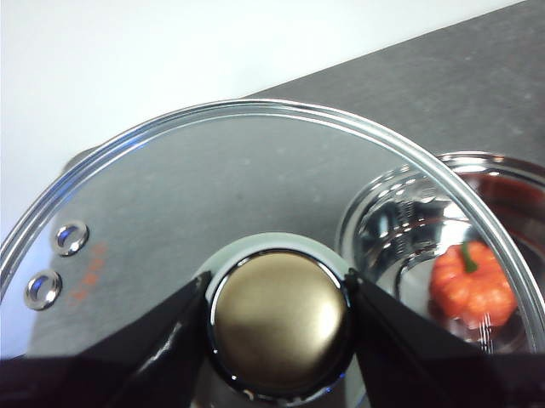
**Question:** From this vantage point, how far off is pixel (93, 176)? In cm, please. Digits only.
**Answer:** 19.7

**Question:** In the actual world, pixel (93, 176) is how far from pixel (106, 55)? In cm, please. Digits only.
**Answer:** 61.5

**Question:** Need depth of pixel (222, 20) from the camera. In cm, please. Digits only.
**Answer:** 71.0

